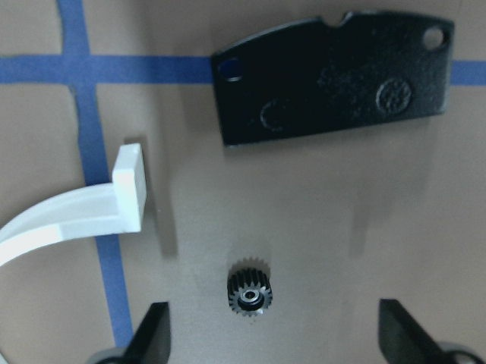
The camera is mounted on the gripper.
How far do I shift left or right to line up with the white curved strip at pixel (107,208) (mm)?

63 mm to the left, more or less.

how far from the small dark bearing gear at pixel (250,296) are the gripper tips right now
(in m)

About 0.014 m from the small dark bearing gear at pixel (250,296).

